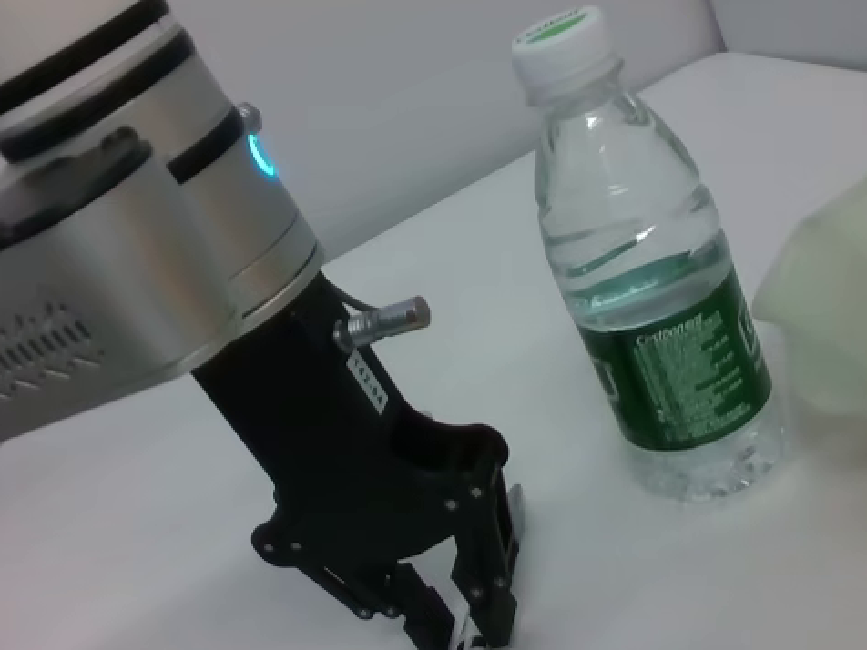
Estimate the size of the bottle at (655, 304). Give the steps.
True span ≈ 17.9 cm
Edges: (558, 14), (719, 496)
Span in the image = √((719 − 558)² + (496 − 14)²) = 508 px
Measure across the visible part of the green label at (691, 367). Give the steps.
True span ≈ 5.6 cm
Edges: (609, 398), (759, 342)
Span in the image = √((759 − 609)² + (398 − 342)²) = 160 px
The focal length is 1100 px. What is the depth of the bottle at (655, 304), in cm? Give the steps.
Depth = focal length × true span ÷ span in the image = 1100 × 17.9 ÷ 508 = 38.8 cm
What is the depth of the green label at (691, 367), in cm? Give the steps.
Depth = focal length × true span ÷ span in the image = 1100 × 5.6 ÷ 160 = 38.5 cm
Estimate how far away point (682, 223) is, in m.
0.361
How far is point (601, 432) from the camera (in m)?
0.475
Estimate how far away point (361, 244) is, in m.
0.793
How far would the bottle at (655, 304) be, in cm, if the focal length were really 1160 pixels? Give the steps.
Depth = focal length × true span ÷ span in the image = 1160 × 17.9 ÷ 508 = 40.9 cm
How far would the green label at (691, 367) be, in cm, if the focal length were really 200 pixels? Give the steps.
Depth = focal length × true span ÷ span in the image = 200 × 5.6 ÷ 160 = 7.0 cm
